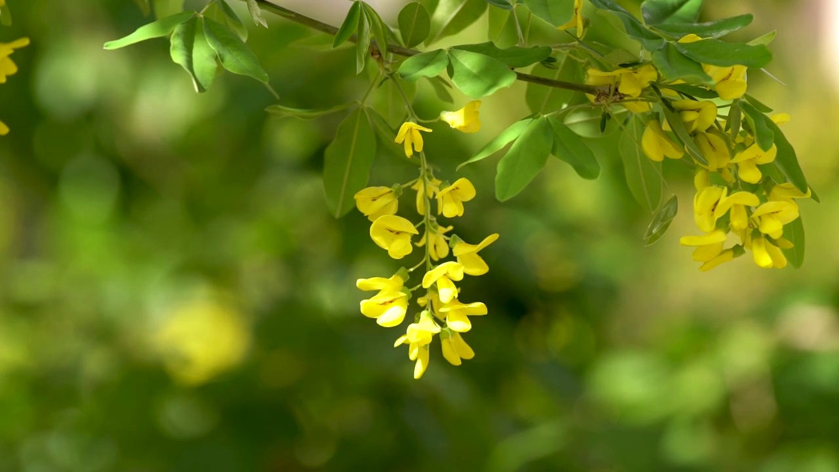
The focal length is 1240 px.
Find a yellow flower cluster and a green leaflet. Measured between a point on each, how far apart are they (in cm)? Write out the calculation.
Yellow flower cluster: pixel (435, 247), depth ≈ 57.3 cm
Green leaflet: pixel (348, 161), depth ≈ 59.0 cm
Difference across the image ≈ 5.8 cm
Depth difference = 59.0 - 57.3 = 1.7 cm
Straight-line distance = sqrt(difference across the image^2 + depth difference^2) = sqrt(5.8^2 + 1.7^2) = 6.0 cm
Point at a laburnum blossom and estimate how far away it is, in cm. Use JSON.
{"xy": [419, 341], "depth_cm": 51.8}
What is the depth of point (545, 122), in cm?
54.7
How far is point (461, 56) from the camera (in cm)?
52.1
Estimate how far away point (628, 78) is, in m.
0.52
